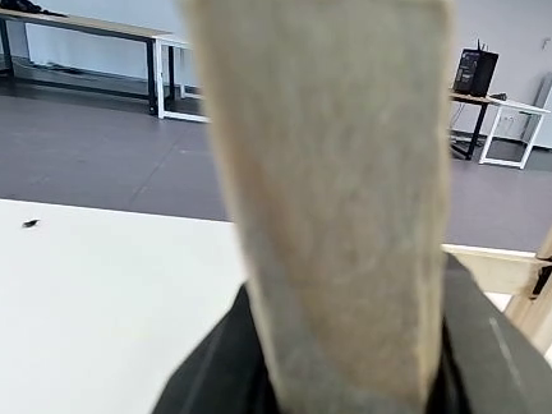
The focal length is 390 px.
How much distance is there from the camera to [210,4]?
0.158 feet

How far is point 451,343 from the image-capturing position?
54 mm

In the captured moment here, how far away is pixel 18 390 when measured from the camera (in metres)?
0.275

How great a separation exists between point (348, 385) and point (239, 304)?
0.026 m

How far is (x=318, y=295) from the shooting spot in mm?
53

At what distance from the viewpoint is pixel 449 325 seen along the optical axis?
0.057m

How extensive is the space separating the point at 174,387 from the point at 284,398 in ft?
0.054

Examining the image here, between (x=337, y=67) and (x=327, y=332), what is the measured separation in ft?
0.115

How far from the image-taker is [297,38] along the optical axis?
0.048 m

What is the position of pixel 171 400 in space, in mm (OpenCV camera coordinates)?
(-15, 28, 56)

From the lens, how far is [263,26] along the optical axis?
48 mm

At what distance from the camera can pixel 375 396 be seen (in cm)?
5.3

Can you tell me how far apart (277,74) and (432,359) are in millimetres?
44

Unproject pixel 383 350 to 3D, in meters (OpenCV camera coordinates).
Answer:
(0.015, 0.020, 0.052)

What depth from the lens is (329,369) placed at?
5.4 centimetres

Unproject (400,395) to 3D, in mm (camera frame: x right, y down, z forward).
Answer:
(18, 28, 52)

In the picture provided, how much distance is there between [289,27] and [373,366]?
1.80 inches
